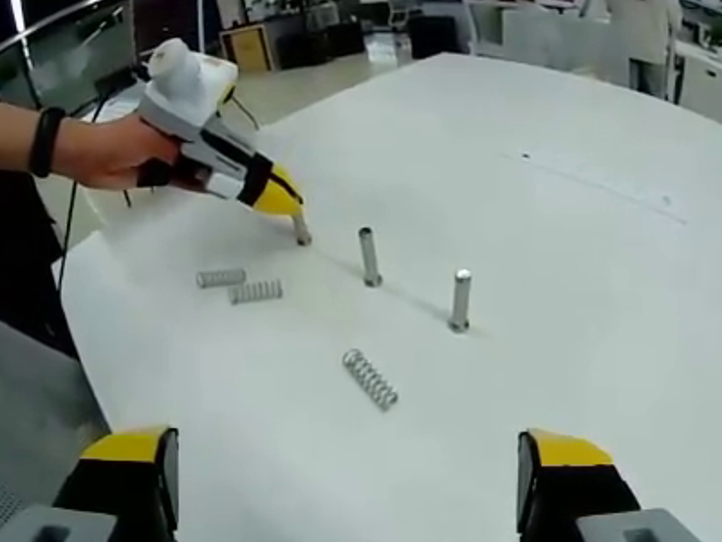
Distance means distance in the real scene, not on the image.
- Report the point-to-point distance between pixel (157, 297) and pixel (574, 168).
- Around 543 mm.
- Quick one: pixel (567, 163) nearer the lens than pixel (194, 403)? Yes or no?
- No.
- Depth to pixel (157, 297), please.
- The depth is 369 mm.
- Estimate how far from the lens pixel (574, 168) is.
- It's roughly 452 mm from the lens.
- What's the camera depth reading for pixel (222, 291)?
- Around 364 mm.
- Are the camera and pixel (255, 286) separated by more than 200 mm? Yes or no?
- Yes.
- What's the depth to pixel (343, 223)?
- Roughly 420 mm from the viewpoint.
- Distance from pixel (194, 403) to pixel (567, 163)?
- The distance is about 530 mm.
